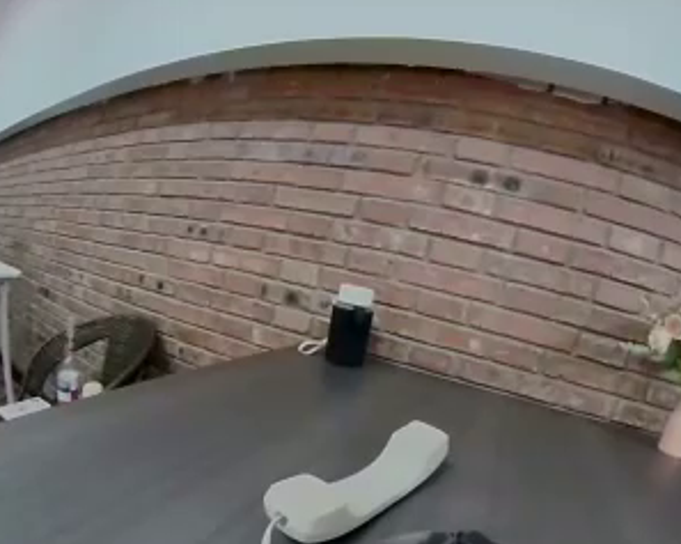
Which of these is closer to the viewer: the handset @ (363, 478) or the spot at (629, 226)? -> the handset @ (363, 478)
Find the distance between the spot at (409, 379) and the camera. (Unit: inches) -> ~25.6 in
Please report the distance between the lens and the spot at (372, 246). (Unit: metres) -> ~0.807 m
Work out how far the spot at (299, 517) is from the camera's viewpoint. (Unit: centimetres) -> ~18.6 cm
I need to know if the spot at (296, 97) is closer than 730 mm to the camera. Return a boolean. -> false
